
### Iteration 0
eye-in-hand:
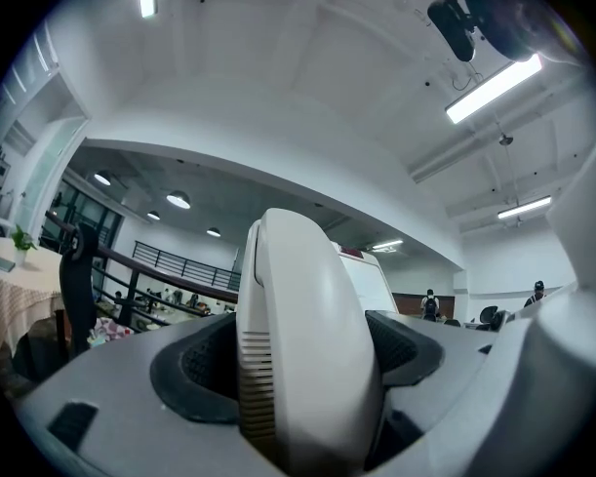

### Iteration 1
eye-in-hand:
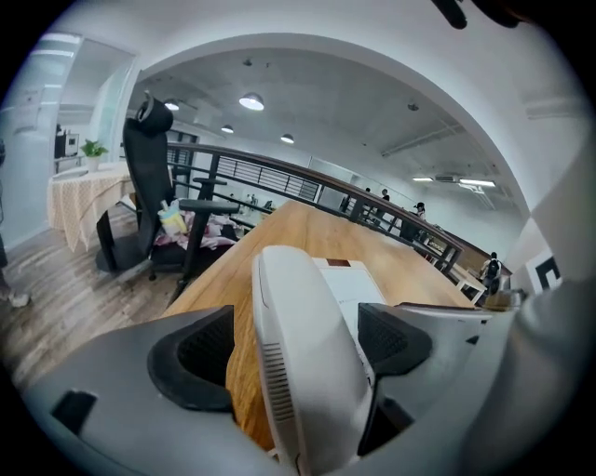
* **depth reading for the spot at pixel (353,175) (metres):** 6.09
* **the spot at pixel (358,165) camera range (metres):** 5.60
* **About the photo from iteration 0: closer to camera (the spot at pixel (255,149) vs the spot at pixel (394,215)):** spot at pixel (255,149)
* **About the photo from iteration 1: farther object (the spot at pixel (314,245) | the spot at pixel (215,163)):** spot at pixel (215,163)
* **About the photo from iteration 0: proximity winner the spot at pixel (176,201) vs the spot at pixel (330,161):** spot at pixel (330,161)
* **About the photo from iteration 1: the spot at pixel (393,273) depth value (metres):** 0.38
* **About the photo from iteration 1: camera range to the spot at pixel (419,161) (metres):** 3.98
